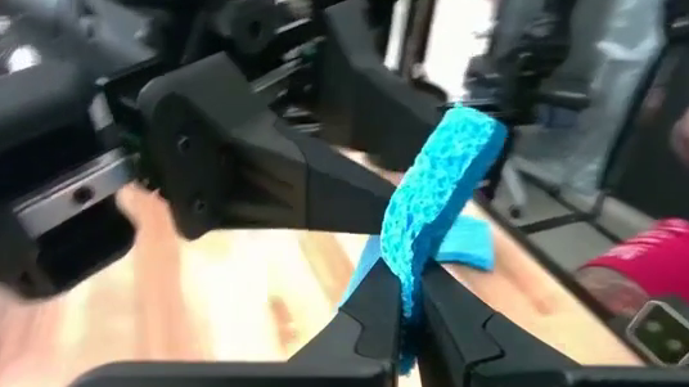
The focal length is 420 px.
Where along the depth axis is the spot at 438,374, counting from the camera in m? -> It's roughly 0.073 metres from the lens.
In this picture, how far from the camera is the spot at 116,25 in m? -> 0.156 metres from the camera.
Between the spot at 116,25 and the spot at 612,311, how far is it in m? -> That's roughly 0.430 metres.
Who is nearer to the camera, the spot at 80,234 or the spot at 22,221? -> The spot at 22,221 is closer.
Which is the more distant of the spot at 142,125 and the spot at 612,311? -> The spot at 612,311 is the farther one.
What's the z-distance of the spot at 359,22 from the camera in m? -> It's 0.176 metres away.
what is distance between the spot at 80,234 and the spot at 359,22
Give it in m. -> Roughly 0.129 metres in a straight line.
